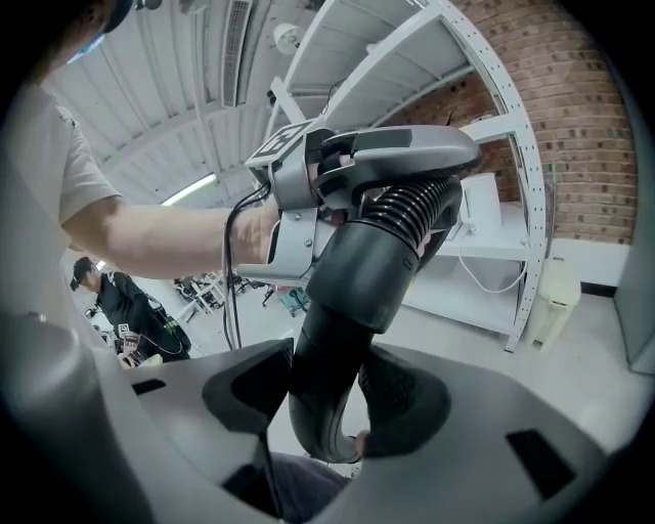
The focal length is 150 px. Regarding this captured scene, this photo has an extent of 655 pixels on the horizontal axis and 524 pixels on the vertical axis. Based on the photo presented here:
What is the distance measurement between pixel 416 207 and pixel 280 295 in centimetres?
189.5

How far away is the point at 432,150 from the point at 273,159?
0.334 feet

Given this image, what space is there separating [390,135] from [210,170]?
3929mm

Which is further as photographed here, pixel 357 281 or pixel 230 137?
pixel 230 137

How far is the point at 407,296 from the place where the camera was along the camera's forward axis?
1004mm

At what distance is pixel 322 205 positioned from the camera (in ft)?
0.360

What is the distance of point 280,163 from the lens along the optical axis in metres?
0.097

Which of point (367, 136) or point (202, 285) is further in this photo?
point (202, 285)

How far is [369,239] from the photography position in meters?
0.082

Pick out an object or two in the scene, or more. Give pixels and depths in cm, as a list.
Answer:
- smooth cuff (343, 297): 8.2 cm

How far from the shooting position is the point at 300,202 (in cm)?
10.0

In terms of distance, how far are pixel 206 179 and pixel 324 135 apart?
129.28 inches

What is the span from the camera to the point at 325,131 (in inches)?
3.89

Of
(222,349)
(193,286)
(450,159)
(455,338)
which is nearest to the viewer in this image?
(450,159)

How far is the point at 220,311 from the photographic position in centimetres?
356.9

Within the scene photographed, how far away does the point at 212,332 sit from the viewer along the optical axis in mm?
2603

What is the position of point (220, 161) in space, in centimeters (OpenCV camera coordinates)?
(-213.9, -214.8, 242.2)

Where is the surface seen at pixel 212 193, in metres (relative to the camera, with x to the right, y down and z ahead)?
(-3.171, -2.039, 3.521)
